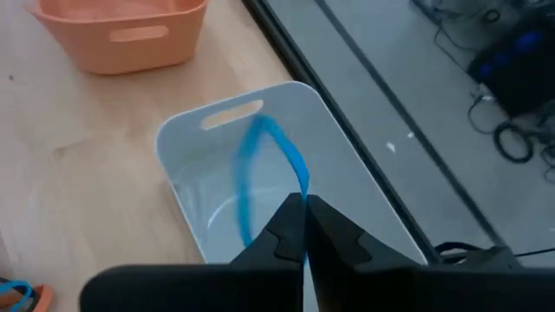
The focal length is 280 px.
Find the difference in distance from the camera, pixel (x=375, y=76) versus the pale blue-grey basket @ (x=195, y=138). Roughly 1.46 meters.
In this picture, how far from the camera is pixel (x=241, y=198)? Roughly 0.27 meters.
Determine the distance from pixel (x=241, y=198) to the pale blue-grey basket @ (x=195, y=138). Roughly 0.07 meters.
What's farther from the viewpoint: pixel (x=388, y=167) or pixel (x=449, y=39)? Pixel (x=449, y=39).
checking depth order, pixel (x=384, y=223) or pixel (x=510, y=216) nearer the camera? Pixel (x=384, y=223).
How far off is pixel (x=492, y=190) from whoever took this picture? Roughly 1.58 meters.
